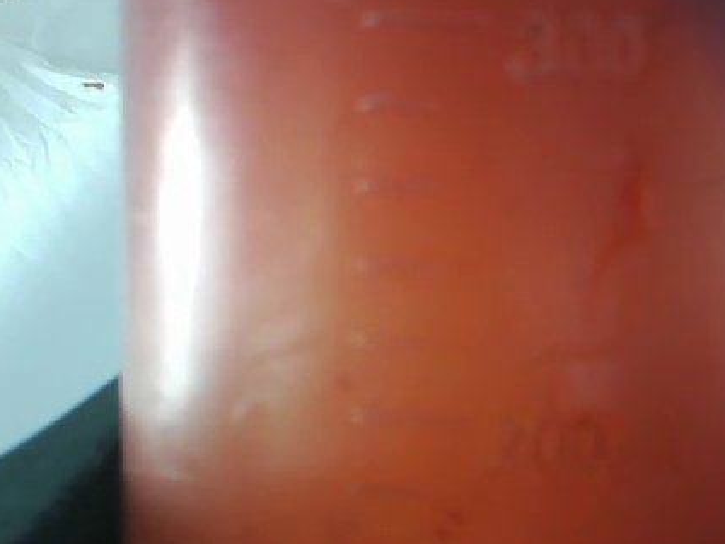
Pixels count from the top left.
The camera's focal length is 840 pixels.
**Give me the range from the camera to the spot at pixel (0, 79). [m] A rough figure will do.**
0.51m

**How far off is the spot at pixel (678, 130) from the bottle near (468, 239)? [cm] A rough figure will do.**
2cm

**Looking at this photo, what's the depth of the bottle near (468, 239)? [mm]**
66mm

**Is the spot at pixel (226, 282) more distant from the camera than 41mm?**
Yes

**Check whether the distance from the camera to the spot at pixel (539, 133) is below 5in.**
Yes

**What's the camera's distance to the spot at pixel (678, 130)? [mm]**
66mm

